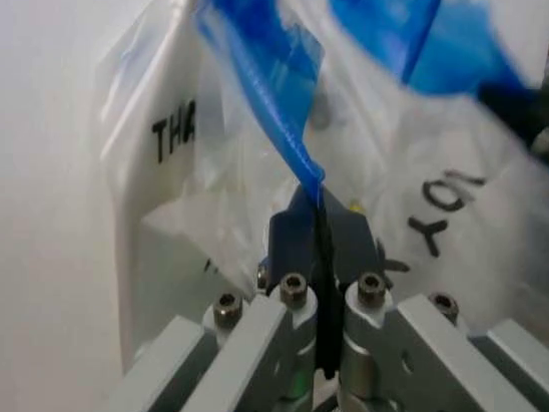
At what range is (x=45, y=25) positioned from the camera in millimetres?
273

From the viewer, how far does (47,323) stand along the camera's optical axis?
0.330m

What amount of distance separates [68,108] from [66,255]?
0.107m

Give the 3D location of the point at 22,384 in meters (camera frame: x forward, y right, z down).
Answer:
(0.336, -0.256, 0.136)

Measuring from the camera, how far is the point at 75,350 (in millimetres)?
347

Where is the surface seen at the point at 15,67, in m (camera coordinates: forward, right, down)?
(0.273, -0.215, -0.086)

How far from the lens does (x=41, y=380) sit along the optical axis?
13.46 inches

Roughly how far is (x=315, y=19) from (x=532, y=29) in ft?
1.228

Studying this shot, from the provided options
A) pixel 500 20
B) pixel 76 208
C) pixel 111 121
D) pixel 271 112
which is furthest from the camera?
pixel 500 20

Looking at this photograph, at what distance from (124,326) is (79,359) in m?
0.077

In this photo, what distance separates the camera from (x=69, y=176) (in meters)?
0.306

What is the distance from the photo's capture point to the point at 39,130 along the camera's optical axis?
28.9cm

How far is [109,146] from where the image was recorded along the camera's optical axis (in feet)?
0.821

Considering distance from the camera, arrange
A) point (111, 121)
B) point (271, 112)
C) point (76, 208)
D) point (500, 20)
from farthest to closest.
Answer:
point (500, 20)
point (76, 208)
point (111, 121)
point (271, 112)

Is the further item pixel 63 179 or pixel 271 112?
pixel 63 179

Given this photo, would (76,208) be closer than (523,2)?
Yes

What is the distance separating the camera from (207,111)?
32.7 cm

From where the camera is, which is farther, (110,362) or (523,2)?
(523,2)

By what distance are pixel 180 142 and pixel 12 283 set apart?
185 millimetres

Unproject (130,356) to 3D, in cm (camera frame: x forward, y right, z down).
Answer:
(33.4, -14.6, 11.5)

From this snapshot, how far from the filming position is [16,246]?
0.999 feet

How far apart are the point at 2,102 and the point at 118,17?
109 mm

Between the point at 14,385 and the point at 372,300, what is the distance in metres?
0.398
